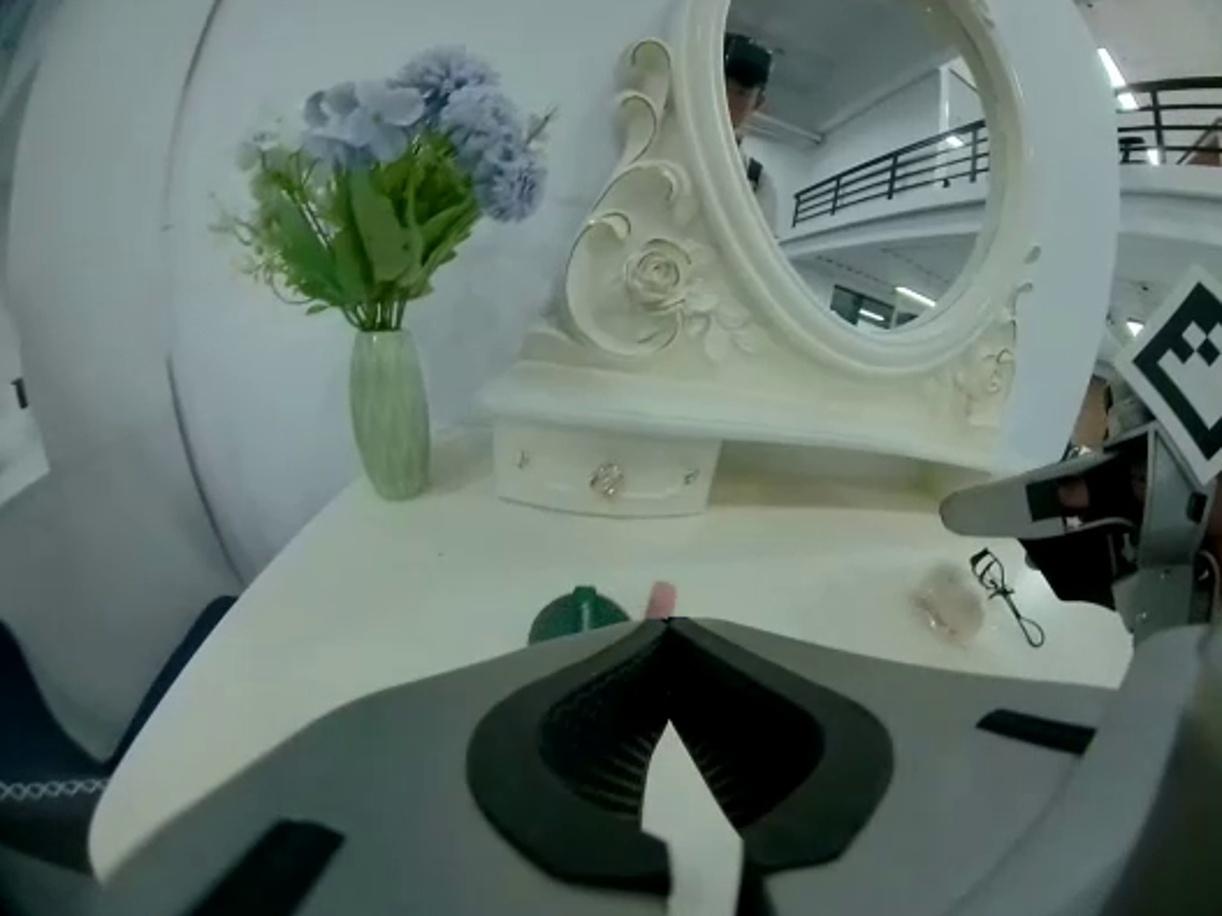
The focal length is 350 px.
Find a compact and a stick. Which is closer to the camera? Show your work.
Compact: pixel (576, 613), depth ≈ 16.6 cm
Stick: pixel (662, 597), depth ≈ 20.2 cm
Depths: 16.6 < 20.2
Closer to the camera: compact
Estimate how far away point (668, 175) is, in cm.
26.3
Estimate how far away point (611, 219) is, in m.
0.280
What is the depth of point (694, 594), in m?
0.210
